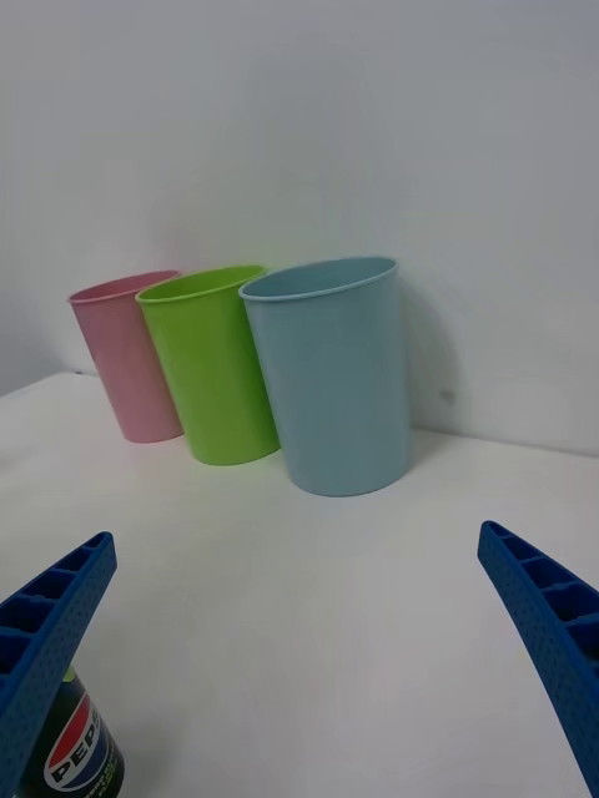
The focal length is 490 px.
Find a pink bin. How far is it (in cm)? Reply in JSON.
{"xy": [125, 355], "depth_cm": 67.5}
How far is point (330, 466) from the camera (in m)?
0.513
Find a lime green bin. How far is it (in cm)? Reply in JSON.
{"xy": [214, 363], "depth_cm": 57.4}
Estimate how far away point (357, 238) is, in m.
0.562
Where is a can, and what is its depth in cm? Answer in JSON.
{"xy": [85, 753], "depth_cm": 26.9}
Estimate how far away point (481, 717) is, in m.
0.296
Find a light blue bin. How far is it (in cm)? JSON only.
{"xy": [333, 372], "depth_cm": 46.4}
